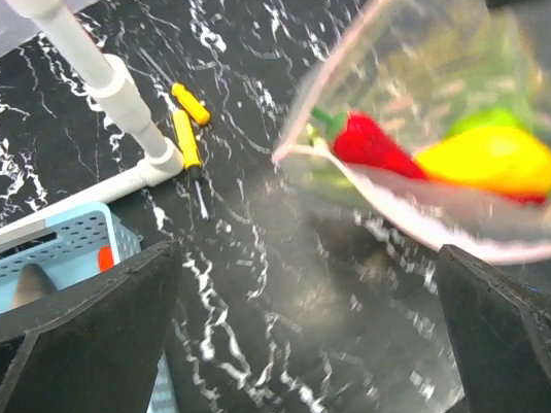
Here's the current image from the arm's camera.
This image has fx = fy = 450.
how far to the red chili at (x=363, y=146) from the fingertips
[A] 0.11 metres
[B] 0.03 metres
[C] 0.01 metres
[D] 0.05 metres
Answer:
A
